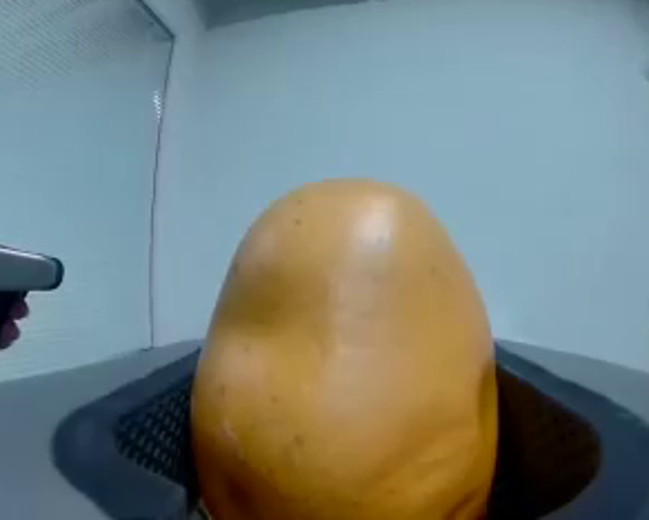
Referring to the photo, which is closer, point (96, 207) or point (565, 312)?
point (96, 207)

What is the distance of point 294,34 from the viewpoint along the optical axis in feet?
5.686

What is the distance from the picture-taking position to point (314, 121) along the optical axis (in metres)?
1.706

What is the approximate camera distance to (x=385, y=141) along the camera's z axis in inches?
64.21

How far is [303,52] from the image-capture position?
172.1 centimetres

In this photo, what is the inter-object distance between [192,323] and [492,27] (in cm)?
240.5

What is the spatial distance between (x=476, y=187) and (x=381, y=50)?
95.8 cm

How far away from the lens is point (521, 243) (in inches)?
59.42

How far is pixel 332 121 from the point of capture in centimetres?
168.5

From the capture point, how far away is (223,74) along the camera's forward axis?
5.971ft

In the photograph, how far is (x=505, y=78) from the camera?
1494 millimetres

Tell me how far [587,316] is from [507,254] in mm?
546

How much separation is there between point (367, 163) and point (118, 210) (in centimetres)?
119.6

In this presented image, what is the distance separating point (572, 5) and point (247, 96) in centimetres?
216.9

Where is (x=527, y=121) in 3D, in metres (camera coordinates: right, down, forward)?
(1.086, -0.699, 1.479)

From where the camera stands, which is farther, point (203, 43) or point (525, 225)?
point (203, 43)

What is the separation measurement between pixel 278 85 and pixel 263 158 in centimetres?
45.3

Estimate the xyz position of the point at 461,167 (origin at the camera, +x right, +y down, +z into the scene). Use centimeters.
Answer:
(69.2, -44.8, 155.8)

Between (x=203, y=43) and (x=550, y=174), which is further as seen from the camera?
(x=203, y=43)

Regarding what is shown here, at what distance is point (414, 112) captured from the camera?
1.599 metres

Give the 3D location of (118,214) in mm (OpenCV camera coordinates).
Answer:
(-895, -162, 1353)

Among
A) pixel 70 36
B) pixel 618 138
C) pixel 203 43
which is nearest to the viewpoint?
pixel 70 36

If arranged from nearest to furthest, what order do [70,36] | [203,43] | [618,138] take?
[70,36] → [618,138] → [203,43]
